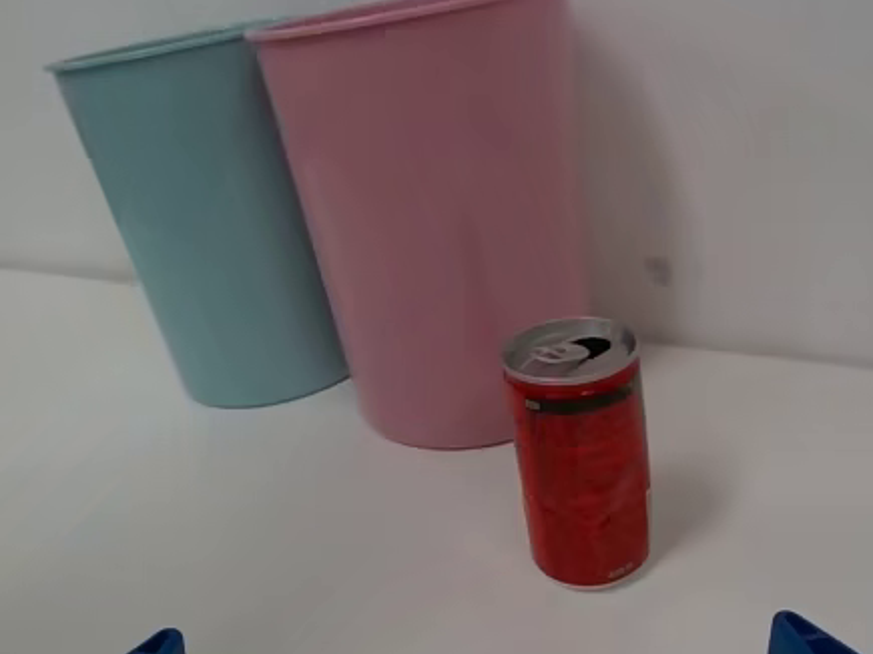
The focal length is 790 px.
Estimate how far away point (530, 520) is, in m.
0.333
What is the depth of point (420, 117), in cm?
35.4
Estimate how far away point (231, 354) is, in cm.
50.1
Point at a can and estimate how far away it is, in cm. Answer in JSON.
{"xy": [576, 404], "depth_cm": 28.6}
